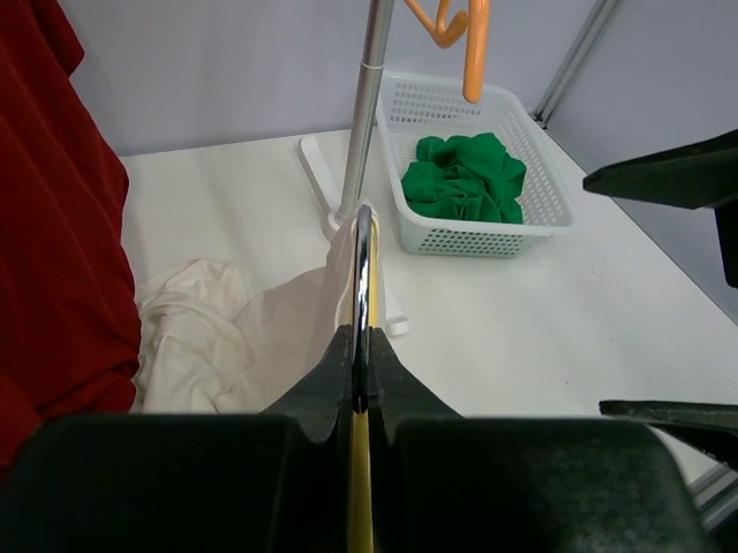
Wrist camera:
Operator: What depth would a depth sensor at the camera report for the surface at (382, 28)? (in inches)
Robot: 16 in
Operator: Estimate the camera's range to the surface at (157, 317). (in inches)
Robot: 18 in
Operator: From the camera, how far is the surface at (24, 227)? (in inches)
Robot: 13 in
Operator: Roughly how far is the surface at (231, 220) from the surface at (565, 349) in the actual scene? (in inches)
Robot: 19 in
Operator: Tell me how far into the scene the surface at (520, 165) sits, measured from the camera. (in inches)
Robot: 25 in
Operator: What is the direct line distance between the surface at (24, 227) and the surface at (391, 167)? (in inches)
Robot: 16 in
